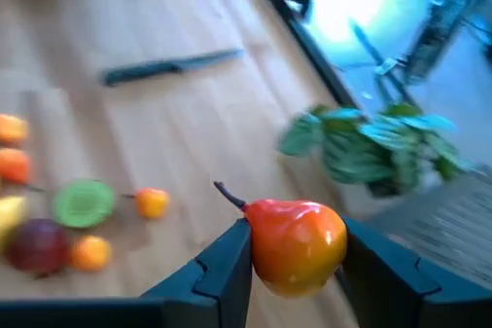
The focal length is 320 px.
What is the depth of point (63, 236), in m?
0.29
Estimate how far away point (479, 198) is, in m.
0.29
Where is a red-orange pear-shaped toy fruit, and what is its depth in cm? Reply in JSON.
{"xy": [294, 244], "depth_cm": 8.7}
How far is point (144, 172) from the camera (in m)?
0.36
